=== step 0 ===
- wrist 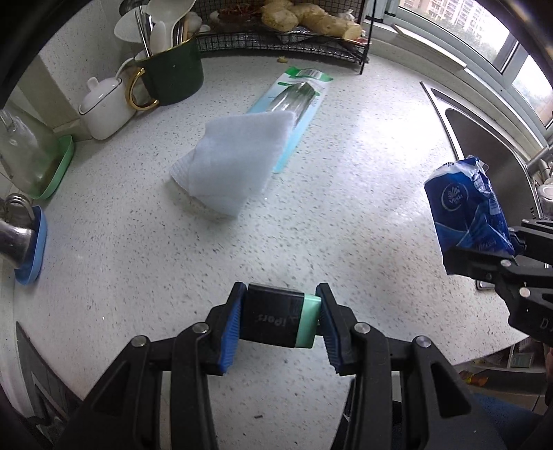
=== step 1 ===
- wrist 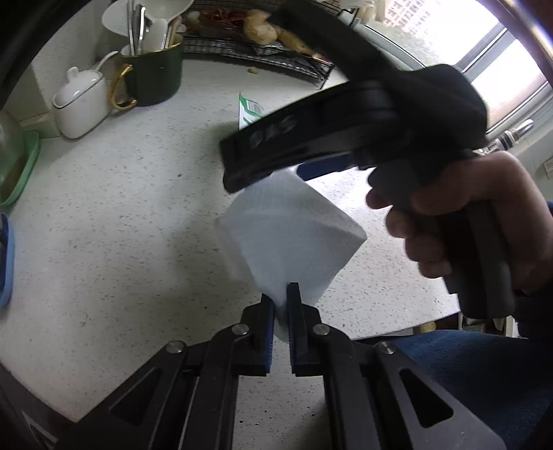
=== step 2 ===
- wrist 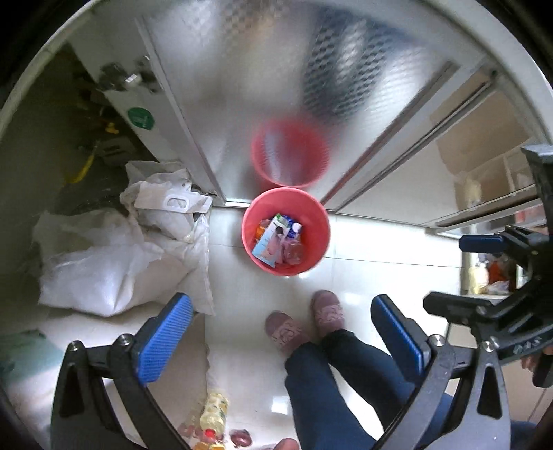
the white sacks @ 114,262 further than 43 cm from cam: no
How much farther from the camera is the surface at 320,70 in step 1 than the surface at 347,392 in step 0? 17 cm
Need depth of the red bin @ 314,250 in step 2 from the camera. 57 cm
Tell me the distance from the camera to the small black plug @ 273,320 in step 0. 10 cm
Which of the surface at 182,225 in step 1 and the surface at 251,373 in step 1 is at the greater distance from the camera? the surface at 182,225 in step 1
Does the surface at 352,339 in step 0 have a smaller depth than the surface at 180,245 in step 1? yes
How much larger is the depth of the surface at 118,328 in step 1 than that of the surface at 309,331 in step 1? 6 cm
